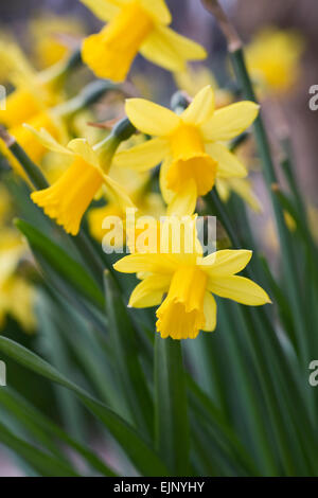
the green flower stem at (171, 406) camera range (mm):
276
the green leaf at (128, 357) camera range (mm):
287
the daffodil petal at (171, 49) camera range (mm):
329
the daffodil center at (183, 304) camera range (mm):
249
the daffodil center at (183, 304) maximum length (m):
0.02
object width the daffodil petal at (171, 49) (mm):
15
